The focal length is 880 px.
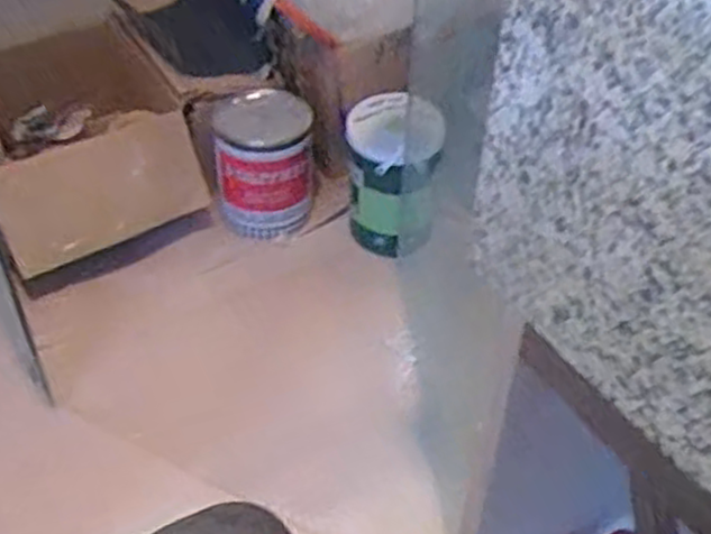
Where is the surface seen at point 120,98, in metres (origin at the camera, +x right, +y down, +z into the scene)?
(-0.452, -0.326, 1.682)

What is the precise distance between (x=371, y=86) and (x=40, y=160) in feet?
2.207

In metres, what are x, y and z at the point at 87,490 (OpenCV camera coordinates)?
(-0.386, 0.322, 1.267)

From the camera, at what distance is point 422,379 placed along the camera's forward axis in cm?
137.3

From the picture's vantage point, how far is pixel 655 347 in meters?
0.422

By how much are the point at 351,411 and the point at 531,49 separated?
99.9 cm

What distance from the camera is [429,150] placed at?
1.453 metres

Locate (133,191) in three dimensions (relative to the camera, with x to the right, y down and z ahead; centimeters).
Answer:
(-39.5, -13.5, 155.5)

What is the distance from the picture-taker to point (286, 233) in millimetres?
1595

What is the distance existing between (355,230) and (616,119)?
118.8 centimetres

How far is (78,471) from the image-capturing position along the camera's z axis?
1.272m

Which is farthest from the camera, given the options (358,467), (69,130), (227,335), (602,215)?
(69,130)

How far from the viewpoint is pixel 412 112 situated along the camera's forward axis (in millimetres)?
1516

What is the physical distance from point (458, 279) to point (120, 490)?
0.597m

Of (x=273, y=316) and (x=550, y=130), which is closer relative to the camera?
(x=550, y=130)

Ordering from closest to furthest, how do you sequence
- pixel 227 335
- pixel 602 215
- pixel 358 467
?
1. pixel 602 215
2. pixel 358 467
3. pixel 227 335

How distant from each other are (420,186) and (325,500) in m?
0.556

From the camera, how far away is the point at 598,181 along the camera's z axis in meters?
0.412

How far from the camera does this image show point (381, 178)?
1516 millimetres

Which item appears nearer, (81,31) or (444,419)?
(444,419)

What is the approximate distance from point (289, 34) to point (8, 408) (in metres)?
0.847

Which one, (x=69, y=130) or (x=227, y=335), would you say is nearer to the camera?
(x=227, y=335)

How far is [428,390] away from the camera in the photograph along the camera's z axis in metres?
1.351
